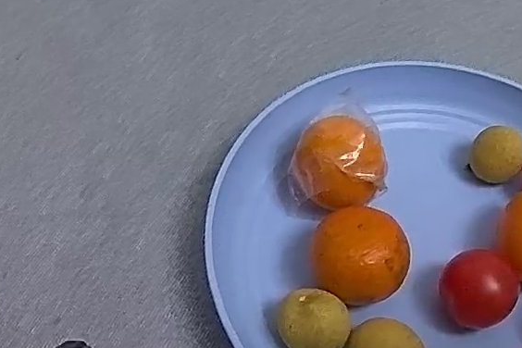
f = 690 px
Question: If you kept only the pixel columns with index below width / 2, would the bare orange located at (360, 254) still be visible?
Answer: no

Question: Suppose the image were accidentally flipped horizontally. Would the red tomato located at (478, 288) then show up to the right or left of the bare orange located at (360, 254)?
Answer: left

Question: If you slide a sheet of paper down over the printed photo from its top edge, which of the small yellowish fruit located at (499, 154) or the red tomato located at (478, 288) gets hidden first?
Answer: the small yellowish fruit

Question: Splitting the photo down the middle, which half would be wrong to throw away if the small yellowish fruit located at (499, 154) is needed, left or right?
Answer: right

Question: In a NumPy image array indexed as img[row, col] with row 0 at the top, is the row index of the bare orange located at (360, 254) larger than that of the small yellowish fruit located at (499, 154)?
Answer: yes

